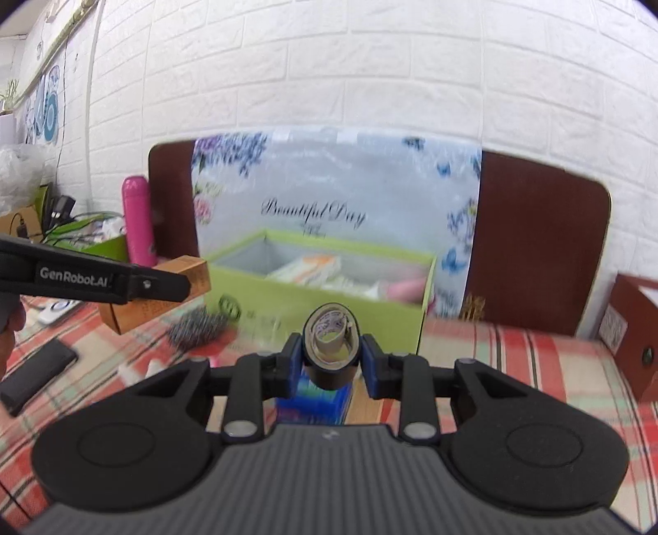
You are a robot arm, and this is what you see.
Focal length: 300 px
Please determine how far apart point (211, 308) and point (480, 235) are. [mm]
375 mm.
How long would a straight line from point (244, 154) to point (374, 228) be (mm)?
243 mm.
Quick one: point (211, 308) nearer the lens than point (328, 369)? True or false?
False.
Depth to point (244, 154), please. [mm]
464 mm.
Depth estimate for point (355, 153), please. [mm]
404 mm.
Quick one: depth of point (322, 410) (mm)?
213 mm.
